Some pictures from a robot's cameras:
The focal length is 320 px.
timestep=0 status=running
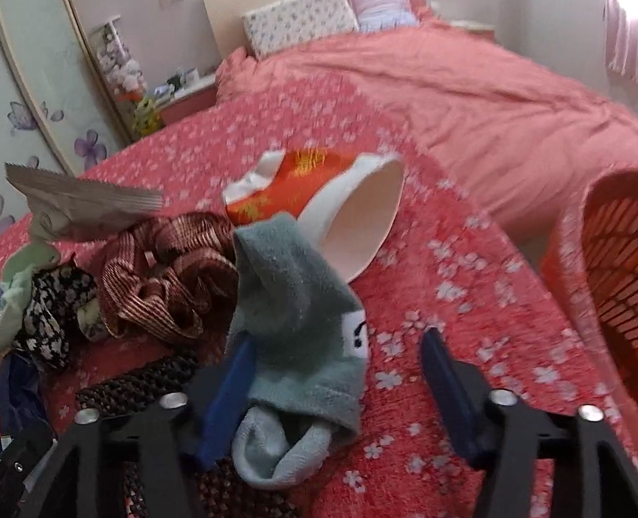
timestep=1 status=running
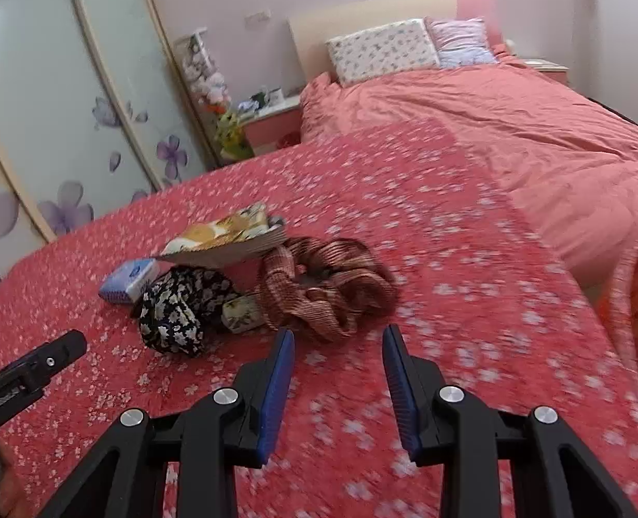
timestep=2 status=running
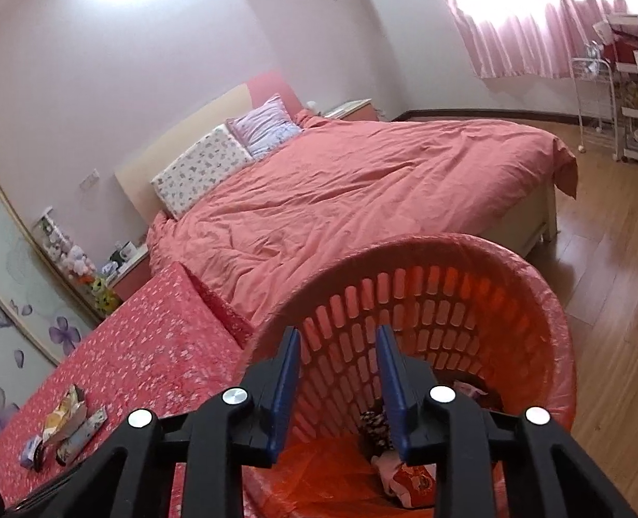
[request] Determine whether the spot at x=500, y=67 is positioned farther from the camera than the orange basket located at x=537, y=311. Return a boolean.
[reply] true
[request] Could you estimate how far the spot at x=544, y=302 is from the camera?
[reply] 168 millimeters
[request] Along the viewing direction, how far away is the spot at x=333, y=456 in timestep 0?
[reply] 99 millimeters
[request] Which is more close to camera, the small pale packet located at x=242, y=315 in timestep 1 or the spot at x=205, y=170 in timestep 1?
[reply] the small pale packet located at x=242, y=315 in timestep 1
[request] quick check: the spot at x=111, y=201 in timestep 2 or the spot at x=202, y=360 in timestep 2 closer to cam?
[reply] the spot at x=202, y=360 in timestep 2
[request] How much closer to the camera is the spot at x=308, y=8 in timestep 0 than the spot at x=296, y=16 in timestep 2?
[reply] 605 millimeters
